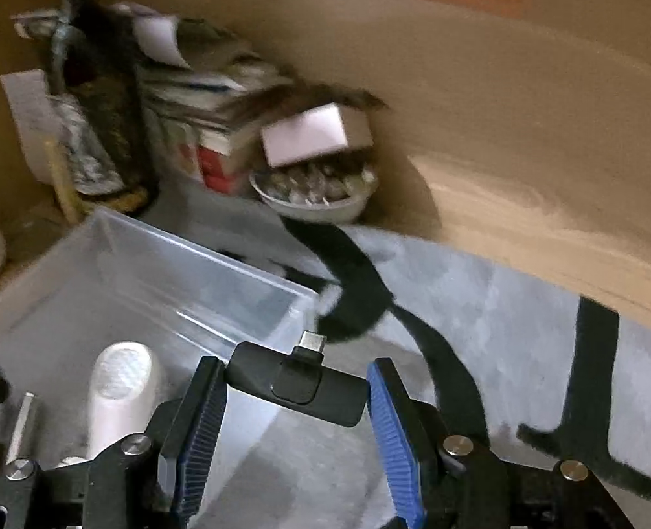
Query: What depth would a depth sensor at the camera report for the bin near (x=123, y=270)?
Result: Roughly 264 mm.
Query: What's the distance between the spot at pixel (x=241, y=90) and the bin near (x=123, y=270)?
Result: Roughly 160 mm.
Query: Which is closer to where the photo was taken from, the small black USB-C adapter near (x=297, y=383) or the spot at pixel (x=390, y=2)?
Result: The small black USB-C adapter near (x=297, y=383).
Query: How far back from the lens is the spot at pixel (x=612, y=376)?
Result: Roughly 232 mm.
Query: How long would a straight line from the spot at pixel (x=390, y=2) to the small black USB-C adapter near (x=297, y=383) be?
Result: Roughly 300 mm.
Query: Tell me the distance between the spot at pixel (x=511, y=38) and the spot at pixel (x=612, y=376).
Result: Roughly 262 mm.
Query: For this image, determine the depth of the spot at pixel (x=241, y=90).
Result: Roughly 277 mm.
